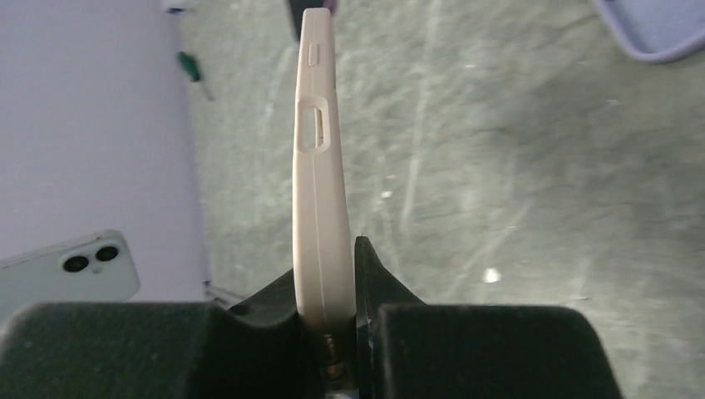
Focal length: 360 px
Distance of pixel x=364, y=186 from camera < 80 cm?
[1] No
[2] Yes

2

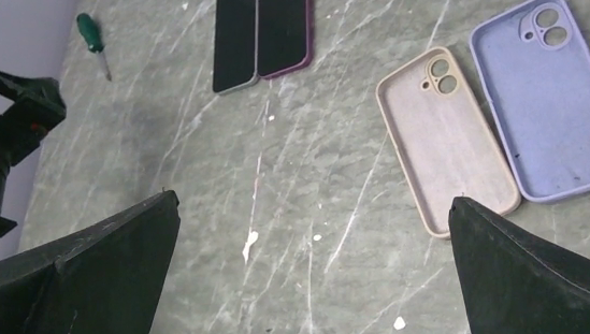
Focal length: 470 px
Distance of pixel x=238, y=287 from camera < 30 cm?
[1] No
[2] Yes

1

